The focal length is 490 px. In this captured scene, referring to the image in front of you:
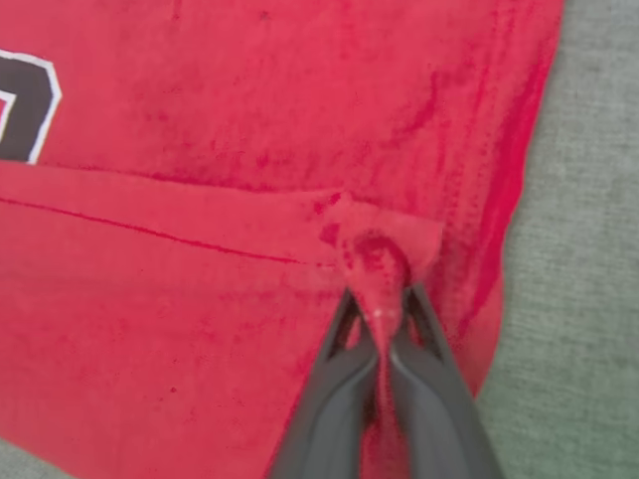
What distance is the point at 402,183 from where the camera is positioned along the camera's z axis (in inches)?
4.67

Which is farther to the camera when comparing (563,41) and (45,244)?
(45,244)

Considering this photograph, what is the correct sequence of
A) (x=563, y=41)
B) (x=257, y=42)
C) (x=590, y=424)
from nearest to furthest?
(x=590, y=424) < (x=563, y=41) < (x=257, y=42)

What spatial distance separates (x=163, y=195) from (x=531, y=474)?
0.113 m

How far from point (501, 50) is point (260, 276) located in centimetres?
8.3

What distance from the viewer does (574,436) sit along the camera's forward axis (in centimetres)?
9.7

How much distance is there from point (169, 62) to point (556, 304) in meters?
0.125

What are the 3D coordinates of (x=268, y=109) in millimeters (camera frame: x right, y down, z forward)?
(-14, -35, 136)

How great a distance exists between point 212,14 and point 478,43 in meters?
0.078

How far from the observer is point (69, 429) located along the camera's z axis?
0.135 meters

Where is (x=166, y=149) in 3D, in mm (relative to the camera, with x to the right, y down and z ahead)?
(-42, -25, 142)

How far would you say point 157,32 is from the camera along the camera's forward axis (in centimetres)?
15.2

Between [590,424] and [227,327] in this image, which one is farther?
[227,327]

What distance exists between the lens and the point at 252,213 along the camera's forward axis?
4.98 inches

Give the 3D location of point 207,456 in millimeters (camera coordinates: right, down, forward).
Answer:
(-27, 53, 120)

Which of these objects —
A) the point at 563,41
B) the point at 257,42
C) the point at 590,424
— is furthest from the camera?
the point at 257,42

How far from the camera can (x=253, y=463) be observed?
0.114 metres

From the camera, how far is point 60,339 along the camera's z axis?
140 millimetres

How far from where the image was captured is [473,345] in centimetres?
10.6

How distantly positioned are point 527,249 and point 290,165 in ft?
0.208

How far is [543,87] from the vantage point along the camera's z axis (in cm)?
11.4

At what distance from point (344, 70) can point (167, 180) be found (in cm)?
5.7

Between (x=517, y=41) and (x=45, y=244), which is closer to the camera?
(x=517, y=41)
